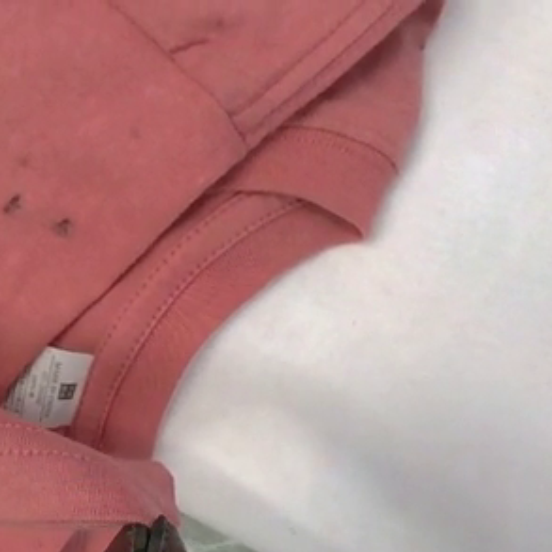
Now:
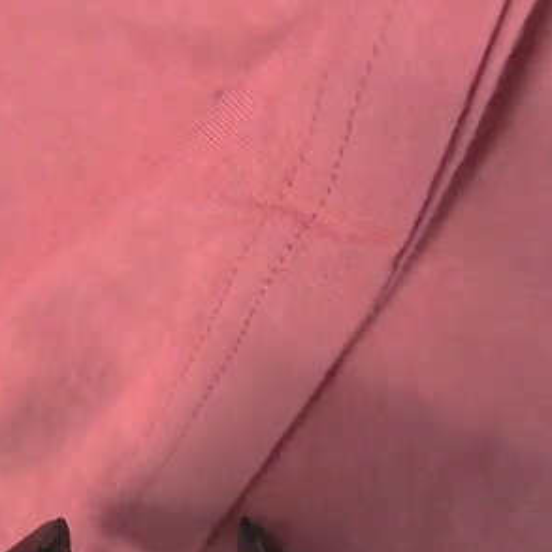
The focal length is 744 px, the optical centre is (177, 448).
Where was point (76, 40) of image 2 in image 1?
out of view
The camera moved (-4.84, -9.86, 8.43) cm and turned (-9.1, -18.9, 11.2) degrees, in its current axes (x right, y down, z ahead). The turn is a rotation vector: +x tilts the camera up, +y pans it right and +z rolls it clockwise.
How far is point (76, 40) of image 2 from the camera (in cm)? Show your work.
Match in image 1: out of view, so can't triangulate
Estimated depth ≈ 12.0 cm
